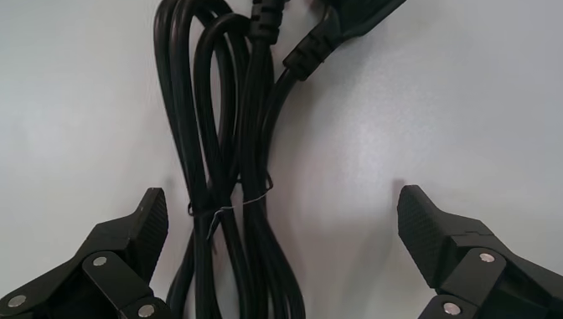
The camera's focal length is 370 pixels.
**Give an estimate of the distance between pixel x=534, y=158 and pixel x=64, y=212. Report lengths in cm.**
Taking depth into account, pixel x=534, y=158 and pixel x=64, y=212 are 22 centimeters apart.

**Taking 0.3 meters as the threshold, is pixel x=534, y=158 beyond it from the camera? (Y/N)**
N

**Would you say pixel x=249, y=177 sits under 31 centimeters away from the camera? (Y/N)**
Y

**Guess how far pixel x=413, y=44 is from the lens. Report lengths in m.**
The distance from the camera to pixel x=413, y=44 is 0.16 meters.

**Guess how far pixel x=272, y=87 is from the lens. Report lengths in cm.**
From the lens, pixel x=272, y=87 is about 15 centimeters away.

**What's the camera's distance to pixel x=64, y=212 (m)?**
Looking through the camera, pixel x=64, y=212 is about 0.17 meters away.

